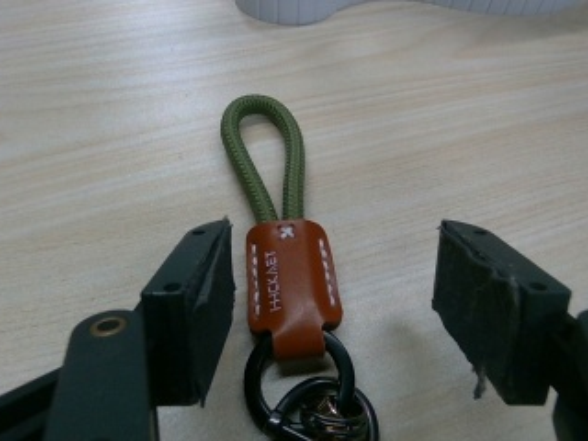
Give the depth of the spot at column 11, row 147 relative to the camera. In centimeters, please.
~14.9 cm

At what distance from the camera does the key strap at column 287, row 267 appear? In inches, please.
~4.4 in

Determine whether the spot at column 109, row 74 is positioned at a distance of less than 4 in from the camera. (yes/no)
No

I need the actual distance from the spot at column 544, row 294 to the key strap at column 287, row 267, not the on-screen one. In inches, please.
~2.5 in

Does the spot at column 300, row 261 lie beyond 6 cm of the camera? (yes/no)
Yes

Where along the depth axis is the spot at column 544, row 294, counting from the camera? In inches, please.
~2.4 in

